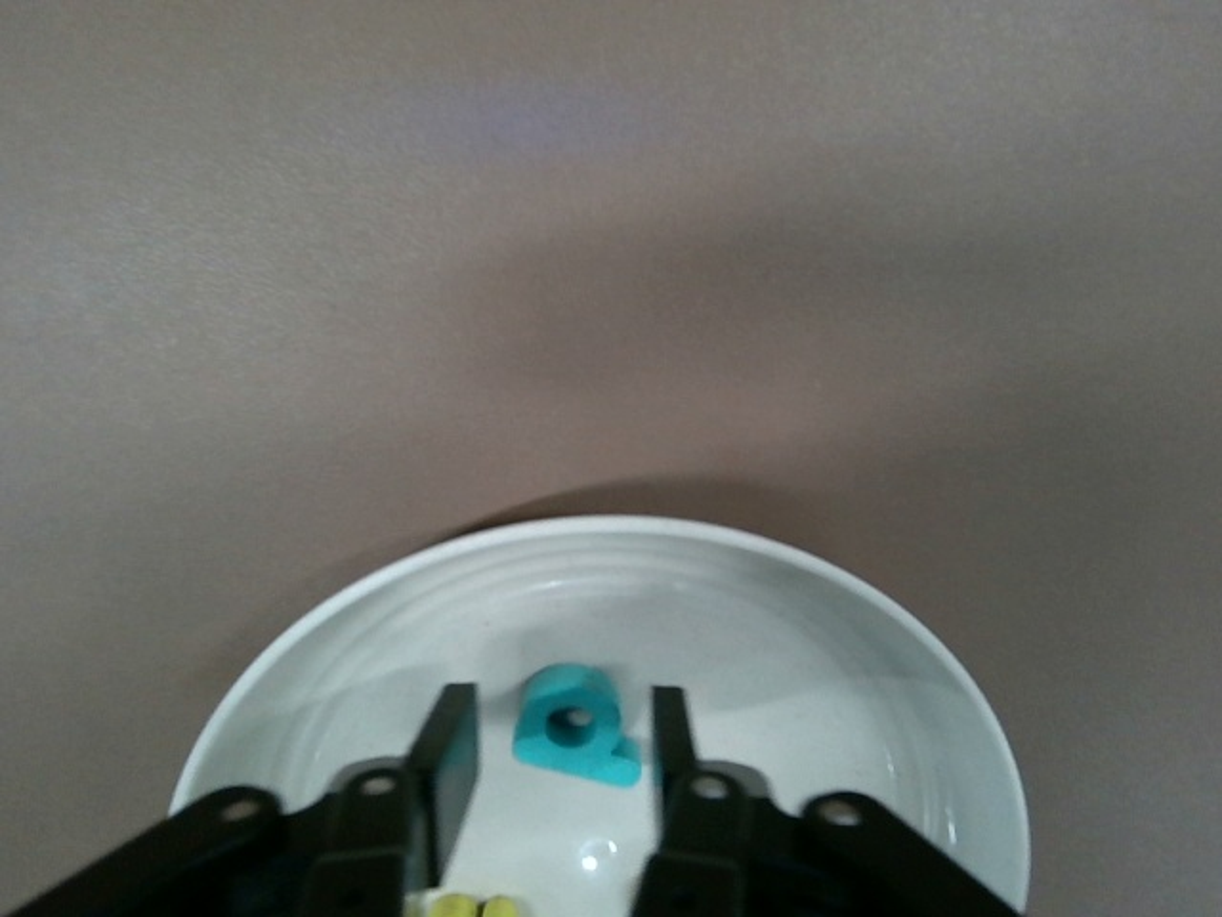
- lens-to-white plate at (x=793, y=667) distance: 7 inches
